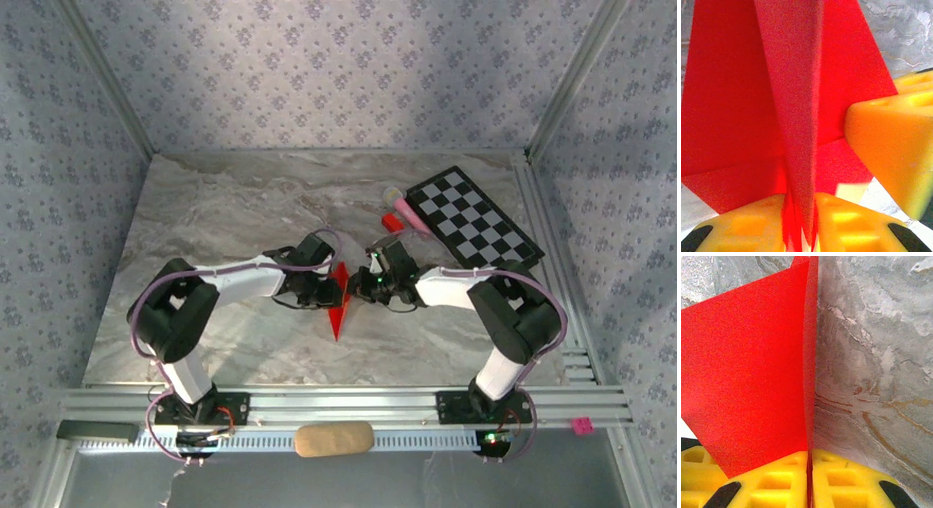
1. Depth estimate for the wing at (x=730, y=104), please.
77 millimetres.
2. What's the depth of the point at (x=852, y=219) in this frame?
72 millimetres.
3. Depth reading at the point at (x=865, y=81)?
79 millimetres.
4. What's the length of the vector from the wing at (x=730, y=104) to the point at (x=881, y=175)?
60 millimetres.
5. The point at (x=901, y=89) — depth?
82 millimetres.
6. depth of the point at (x=710, y=54)
70 millimetres.
7. From the camera, how far is the point at (x=750, y=64)?
75 millimetres.
8. Range to the point at (x=711, y=163)?
80 millimetres.
